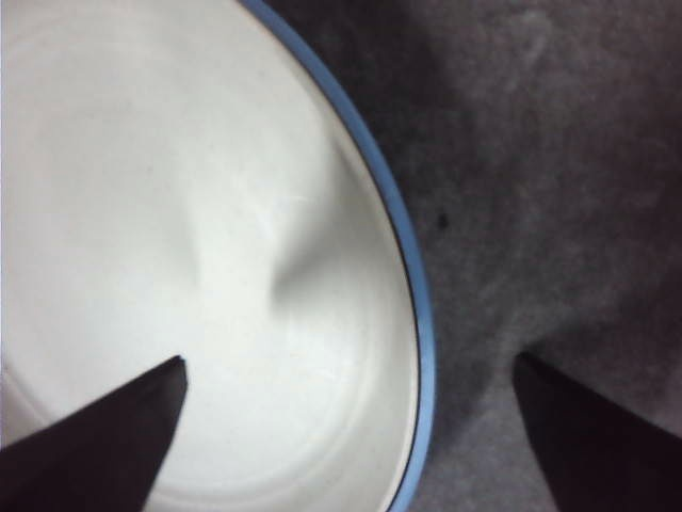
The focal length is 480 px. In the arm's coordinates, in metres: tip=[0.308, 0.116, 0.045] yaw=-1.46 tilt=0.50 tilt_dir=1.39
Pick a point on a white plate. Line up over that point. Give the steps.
White plate: at (195, 213)
Going straight down, the gripper lands at: (369, 355)
Offset right in the image ≈ -0.059 m
Offset up in the image ≈ 0.035 m
Image right, in the arm's axes = (cos(yaw), sin(yaw)) = (cos(-1.46), sin(-1.46)) = (0.111, -0.994)
Image up, in the arm's axes = (-sin(yaw), cos(yaw)) = (0.994, 0.111)
Move = offset right × image right + offset up × image up = -0.059 × (0.111, -0.994) + 0.035 × (0.994, 0.111) = (0.028, 0.063) m
New position = tip + move = (0.308, 0.116) + (0.028, 0.063) = (0.336, 0.179) m
Distance to move = √(0.028² + 0.063²) = 0.069 m
Lined up already (within 0.02 m)? 0.069 ≥ 0.02, so no
